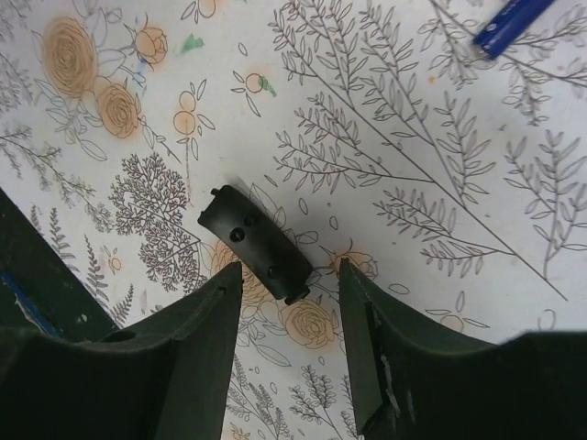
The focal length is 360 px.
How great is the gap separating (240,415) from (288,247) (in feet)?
0.384

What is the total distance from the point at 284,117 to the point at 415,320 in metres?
0.101

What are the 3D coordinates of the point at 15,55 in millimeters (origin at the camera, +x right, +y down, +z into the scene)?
(-160, -97, 205)

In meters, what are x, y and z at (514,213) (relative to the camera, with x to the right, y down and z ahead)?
(0.080, -0.004, 0.130)

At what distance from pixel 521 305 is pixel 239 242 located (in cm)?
11.6

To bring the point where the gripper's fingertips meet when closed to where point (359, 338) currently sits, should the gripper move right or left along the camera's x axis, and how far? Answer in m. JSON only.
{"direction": "right", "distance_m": 0.020}

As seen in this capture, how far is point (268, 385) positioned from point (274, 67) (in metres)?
0.161

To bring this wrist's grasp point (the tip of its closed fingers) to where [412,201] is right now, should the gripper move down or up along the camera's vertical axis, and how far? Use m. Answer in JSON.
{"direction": "up", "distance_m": 0.028}

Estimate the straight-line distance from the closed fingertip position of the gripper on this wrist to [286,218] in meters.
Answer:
0.027

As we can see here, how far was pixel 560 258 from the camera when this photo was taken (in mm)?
128

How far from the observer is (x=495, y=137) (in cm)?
12.6

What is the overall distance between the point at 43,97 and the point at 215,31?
121 millimetres

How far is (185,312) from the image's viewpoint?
0.301 ft

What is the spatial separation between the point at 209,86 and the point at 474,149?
114mm

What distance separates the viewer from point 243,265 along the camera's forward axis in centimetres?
18.2

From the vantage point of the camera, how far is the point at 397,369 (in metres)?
0.065

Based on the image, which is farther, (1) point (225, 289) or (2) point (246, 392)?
(2) point (246, 392)

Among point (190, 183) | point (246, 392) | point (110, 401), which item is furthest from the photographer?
point (246, 392)

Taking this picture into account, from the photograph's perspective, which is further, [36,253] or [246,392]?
[36,253]

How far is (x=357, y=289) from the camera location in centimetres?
11.1

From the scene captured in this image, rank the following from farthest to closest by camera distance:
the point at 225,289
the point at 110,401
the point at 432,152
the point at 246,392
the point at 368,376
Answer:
1. the point at 246,392
2. the point at 432,152
3. the point at 225,289
4. the point at 368,376
5. the point at 110,401

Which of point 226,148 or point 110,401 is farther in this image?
point 226,148

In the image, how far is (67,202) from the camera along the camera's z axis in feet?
0.723

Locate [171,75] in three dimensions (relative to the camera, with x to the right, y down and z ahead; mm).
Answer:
(-58, -70, 169)

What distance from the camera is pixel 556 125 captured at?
0.387ft

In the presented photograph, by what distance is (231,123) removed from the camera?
16.3cm

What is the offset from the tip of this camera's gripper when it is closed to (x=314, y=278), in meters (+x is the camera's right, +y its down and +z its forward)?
(0.011, 0.006, 0.019)
